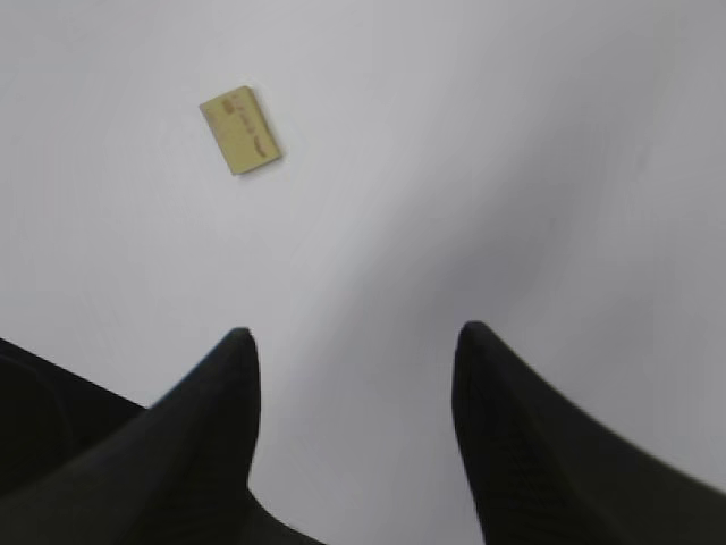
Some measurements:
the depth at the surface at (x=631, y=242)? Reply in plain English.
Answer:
It's 24.6 cm away.
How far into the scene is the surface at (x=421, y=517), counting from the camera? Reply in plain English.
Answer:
I'd say 27.4 cm.
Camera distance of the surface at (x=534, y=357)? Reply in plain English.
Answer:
It's about 25.7 cm away.
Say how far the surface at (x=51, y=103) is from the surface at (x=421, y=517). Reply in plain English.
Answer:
Close to 25.1 cm.
